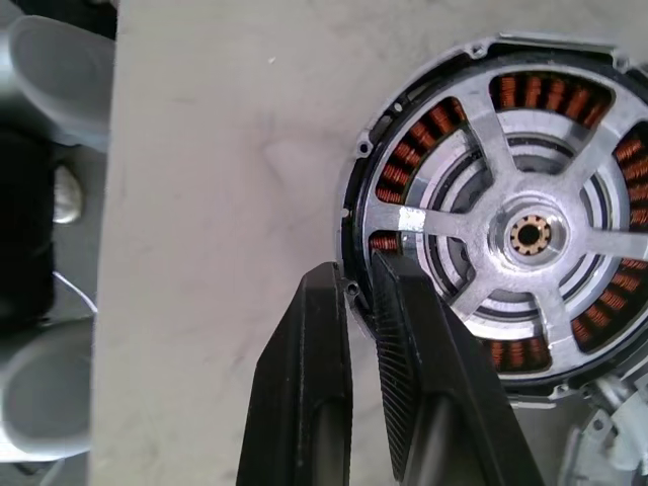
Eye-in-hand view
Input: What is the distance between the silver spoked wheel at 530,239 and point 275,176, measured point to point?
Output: Approximately 88 millimeters.
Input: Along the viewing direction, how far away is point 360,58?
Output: It's roughly 151 millimeters from the lens.
